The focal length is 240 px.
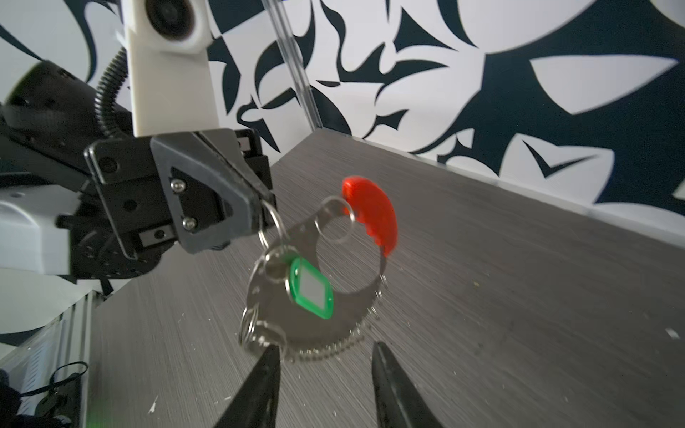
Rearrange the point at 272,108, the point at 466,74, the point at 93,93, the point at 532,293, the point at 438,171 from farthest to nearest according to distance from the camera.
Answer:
the point at 272,108 > the point at 438,171 > the point at 466,74 > the point at 532,293 > the point at 93,93

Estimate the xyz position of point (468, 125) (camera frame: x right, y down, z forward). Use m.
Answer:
(0.242, -0.147, 0.417)

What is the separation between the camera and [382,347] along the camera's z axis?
0.276ft

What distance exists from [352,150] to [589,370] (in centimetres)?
50.6

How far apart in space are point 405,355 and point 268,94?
0.64 metres

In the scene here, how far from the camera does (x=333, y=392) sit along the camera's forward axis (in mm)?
293

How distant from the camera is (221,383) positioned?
1.124ft

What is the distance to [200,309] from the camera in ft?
1.44

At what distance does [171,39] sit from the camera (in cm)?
12.0

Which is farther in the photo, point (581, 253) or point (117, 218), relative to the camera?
point (581, 253)

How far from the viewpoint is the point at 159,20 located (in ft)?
0.37

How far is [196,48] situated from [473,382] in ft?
1.19

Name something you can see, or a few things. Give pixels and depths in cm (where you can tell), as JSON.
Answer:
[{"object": "grey table", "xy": [482, 296], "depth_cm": 30.7}, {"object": "red-segmented oval wire key ring", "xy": [267, 299]}]

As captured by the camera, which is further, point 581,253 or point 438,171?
point 438,171

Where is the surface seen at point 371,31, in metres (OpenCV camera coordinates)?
(0.077, -0.321, 0.444)

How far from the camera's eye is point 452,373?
0.27 m

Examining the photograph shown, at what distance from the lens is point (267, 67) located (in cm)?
62.1

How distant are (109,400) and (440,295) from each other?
21.19 inches
